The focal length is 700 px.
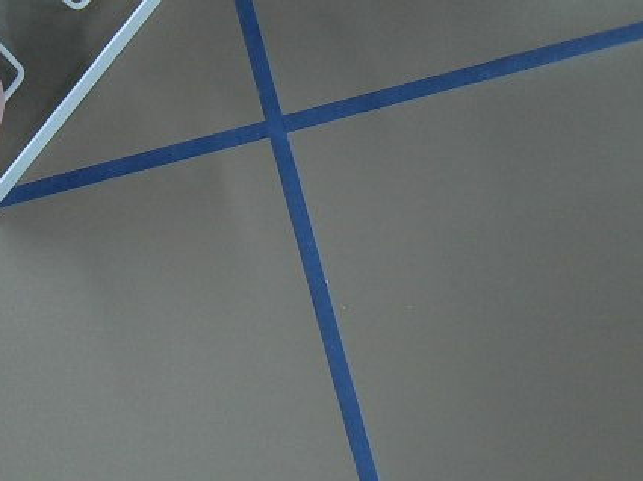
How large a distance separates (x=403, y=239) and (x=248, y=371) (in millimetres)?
111

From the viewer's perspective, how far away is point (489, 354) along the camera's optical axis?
381mm

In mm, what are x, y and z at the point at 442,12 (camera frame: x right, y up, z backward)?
(68, 128, -403)

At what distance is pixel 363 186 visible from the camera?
1.285 feet

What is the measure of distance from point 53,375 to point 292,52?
8.77 inches

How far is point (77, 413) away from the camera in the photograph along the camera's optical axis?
377mm

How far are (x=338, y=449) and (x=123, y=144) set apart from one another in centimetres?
20.6

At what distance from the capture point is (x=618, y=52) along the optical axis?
40.0 centimetres

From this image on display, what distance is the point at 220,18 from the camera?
1.320ft

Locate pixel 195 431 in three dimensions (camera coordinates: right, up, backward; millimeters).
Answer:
(-68, -104, -376)

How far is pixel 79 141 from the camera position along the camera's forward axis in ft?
1.29

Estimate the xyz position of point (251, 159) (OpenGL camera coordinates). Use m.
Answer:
(-0.039, 0.045, -0.393)

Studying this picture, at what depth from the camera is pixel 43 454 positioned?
0.37 m

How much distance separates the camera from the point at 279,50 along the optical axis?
1.314ft

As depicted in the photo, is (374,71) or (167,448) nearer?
(167,448)

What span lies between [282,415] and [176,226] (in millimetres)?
119

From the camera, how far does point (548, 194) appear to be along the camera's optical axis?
39.1 cm

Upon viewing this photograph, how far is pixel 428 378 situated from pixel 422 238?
7.7 cm

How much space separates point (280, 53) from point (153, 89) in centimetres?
7.4
